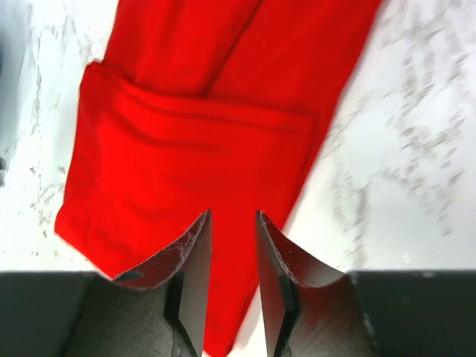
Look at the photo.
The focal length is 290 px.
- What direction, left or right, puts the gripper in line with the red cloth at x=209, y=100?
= left
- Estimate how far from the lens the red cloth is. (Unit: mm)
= 244
